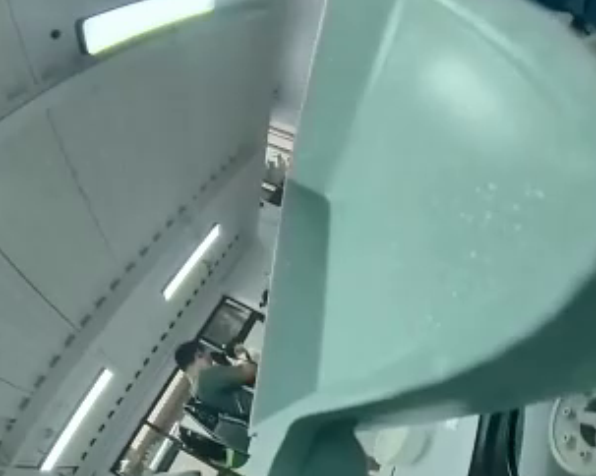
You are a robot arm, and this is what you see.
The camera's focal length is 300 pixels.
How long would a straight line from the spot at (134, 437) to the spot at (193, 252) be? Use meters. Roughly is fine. 2.7 metres
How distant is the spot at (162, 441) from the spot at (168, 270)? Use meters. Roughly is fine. 2.4 metres
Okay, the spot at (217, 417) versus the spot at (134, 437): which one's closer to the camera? the spot at (217, 417)
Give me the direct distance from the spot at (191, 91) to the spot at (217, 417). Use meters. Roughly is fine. 2.7 metres
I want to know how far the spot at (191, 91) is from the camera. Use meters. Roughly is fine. 2.7 metres
